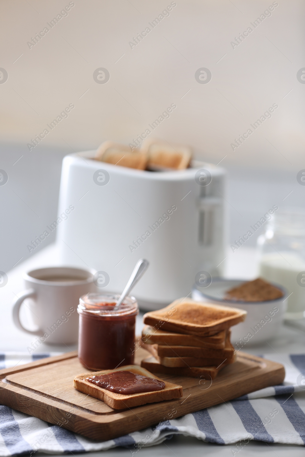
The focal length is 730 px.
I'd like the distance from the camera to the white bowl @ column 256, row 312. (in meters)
0.972 m.
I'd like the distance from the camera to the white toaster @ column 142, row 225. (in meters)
1.079 m.
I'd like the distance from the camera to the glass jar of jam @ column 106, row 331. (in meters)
0.850 m.
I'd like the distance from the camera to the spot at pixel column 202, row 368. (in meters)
0.844 m.
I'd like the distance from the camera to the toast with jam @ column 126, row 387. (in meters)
0.764 m.
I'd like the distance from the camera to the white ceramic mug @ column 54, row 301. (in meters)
0.953 m.
